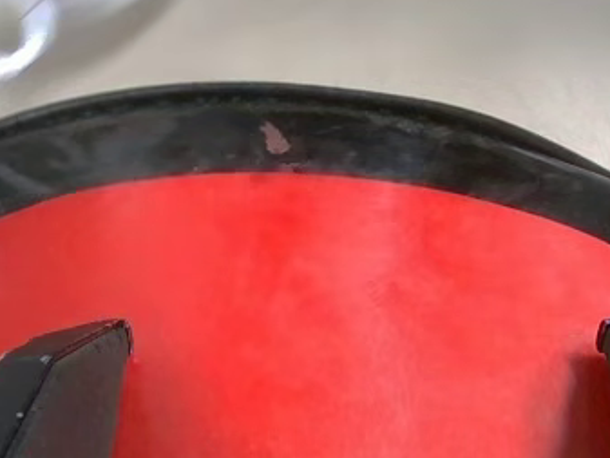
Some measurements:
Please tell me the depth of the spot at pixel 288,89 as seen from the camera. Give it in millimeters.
It's 140 mm away.

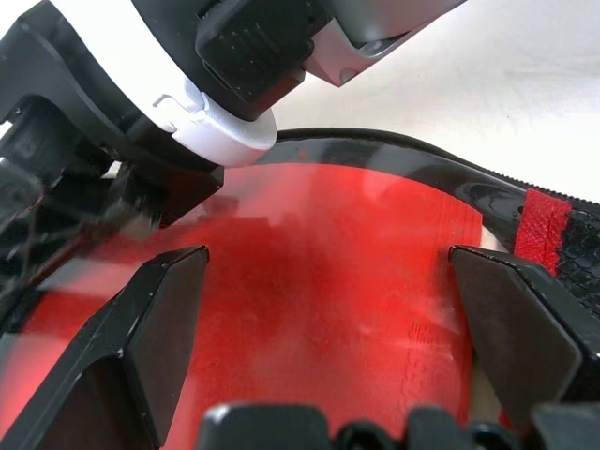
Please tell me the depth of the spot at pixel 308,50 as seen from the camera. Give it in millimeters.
It's 75 mm away.

